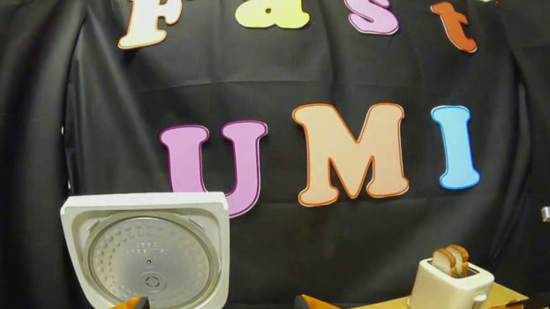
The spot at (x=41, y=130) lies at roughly 0.559 m from the camera.
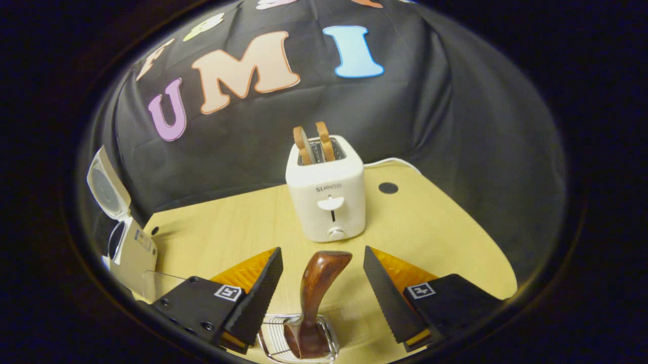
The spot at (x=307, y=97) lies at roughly 0.467 m from the camera.
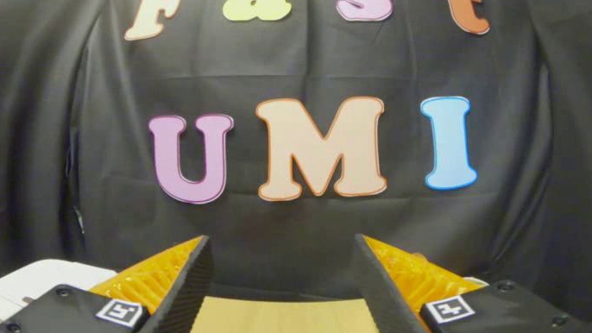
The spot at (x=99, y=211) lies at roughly 0.685 m from the camera.
